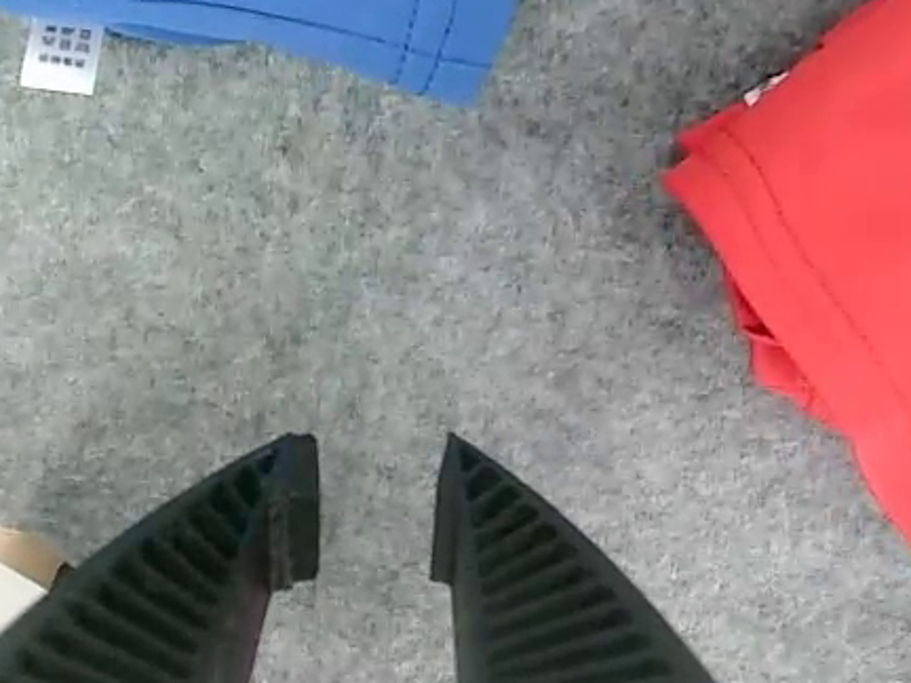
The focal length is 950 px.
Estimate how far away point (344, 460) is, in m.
0.23
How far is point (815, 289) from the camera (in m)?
0.20
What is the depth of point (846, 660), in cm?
27.0
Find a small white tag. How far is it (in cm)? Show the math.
Location: (62, 51)
Endpoints: (25, 51), (98, 61)
Size in pixels = sqrt((98 - 25)^2 + (61 - 51)^2) = 74 px
Real size: about 1.5 cm
Distance = focal length * real size / size in pixels = 950 * 1.5 / 74 = 19.3 cm
